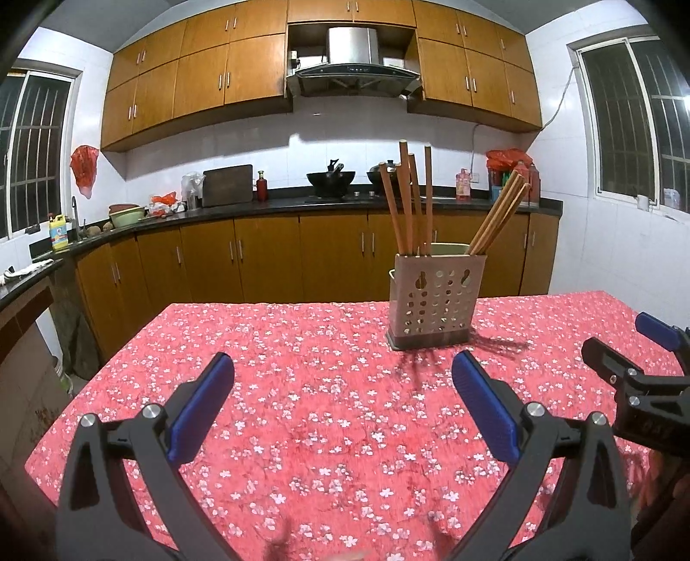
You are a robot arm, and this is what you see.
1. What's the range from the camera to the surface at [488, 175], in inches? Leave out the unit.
76.4
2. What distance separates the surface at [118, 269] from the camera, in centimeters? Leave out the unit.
116.9
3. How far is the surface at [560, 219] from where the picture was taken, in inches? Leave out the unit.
59.7
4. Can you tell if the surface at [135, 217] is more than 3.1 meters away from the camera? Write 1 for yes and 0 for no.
0
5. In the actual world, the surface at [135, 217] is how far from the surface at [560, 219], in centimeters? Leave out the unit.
336.9
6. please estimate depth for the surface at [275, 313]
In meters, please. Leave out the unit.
0.493
